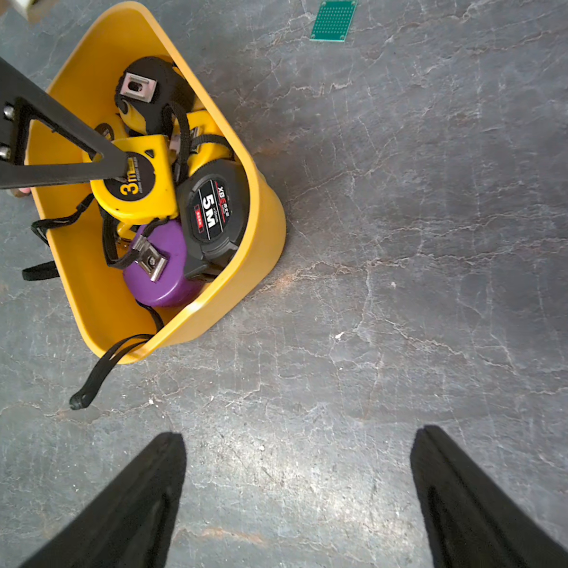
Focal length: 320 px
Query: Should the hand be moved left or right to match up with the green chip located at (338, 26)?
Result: Right.
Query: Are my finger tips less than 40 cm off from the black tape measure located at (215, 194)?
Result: Yes.
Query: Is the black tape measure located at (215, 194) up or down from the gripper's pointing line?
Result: Up.
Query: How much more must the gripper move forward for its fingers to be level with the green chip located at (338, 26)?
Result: About 235 mm.
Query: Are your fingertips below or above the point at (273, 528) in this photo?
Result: Above.
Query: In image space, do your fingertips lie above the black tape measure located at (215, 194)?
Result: No.
